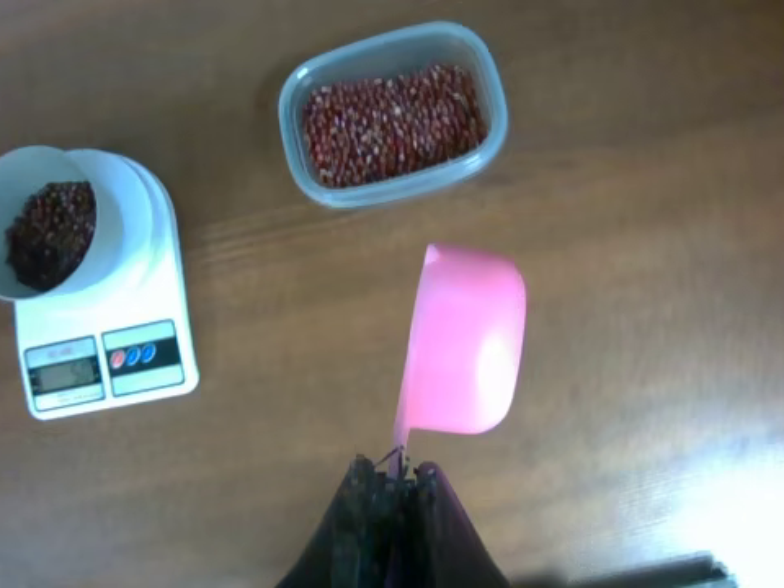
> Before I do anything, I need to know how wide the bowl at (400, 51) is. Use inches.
Around 6.4 inches.
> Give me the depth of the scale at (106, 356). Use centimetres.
Around 44.6 centimetres.
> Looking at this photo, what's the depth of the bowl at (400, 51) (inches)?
Around 15.5 inches.
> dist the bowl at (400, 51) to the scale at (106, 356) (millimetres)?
Around 346 millimetres.
